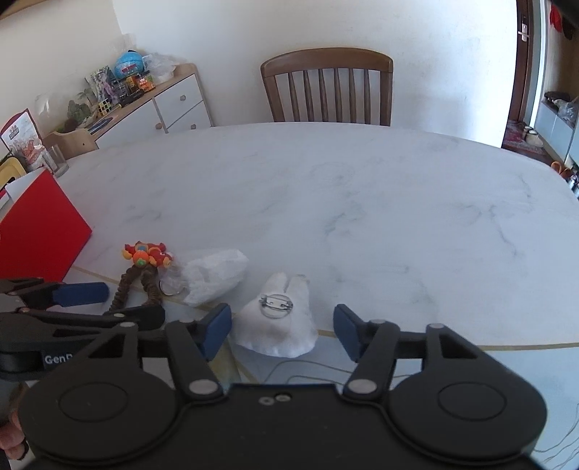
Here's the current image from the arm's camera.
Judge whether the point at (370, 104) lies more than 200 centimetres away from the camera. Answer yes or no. no
